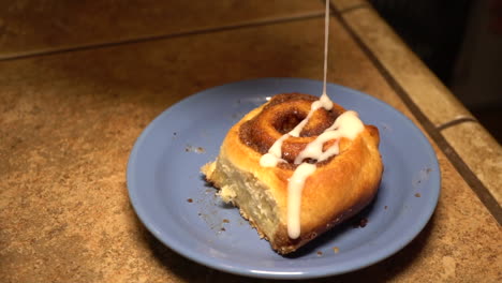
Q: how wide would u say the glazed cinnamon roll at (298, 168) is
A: To fit around the glazed cinnamon roll at (298, 168), the fingers should spread 10.0 cm.
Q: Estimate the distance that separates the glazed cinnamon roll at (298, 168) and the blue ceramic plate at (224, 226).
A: The straight-line distance between the glazed cinnamon roll at (298, 168) and the blue ceramic plate at (224, 226) is 5.9 cm.
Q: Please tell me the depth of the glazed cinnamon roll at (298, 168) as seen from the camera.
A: In camera coordinates, the glazed cinnamon roll at (298, 168) has a depth of 49.0 cm.
